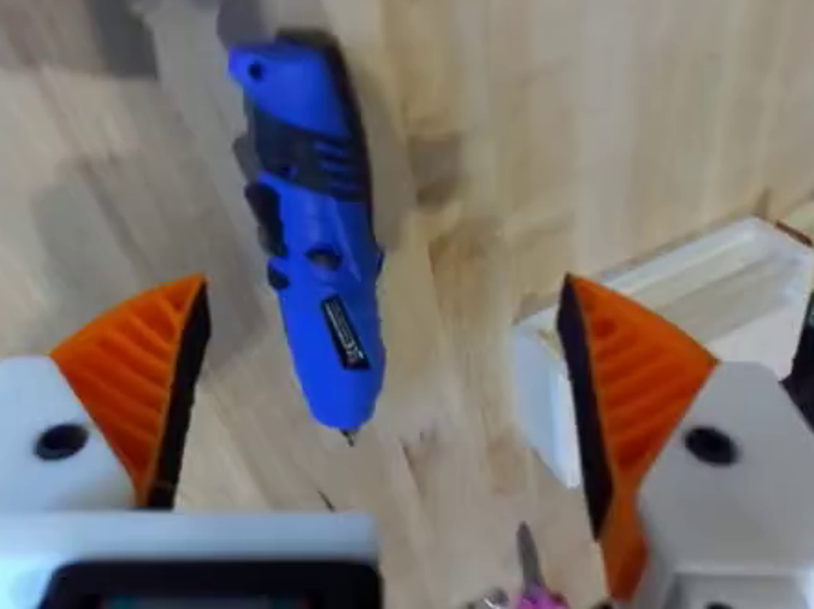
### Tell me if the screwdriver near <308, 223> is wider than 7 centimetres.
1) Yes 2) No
2

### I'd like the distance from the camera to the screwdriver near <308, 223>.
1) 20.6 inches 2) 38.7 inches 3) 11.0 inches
3

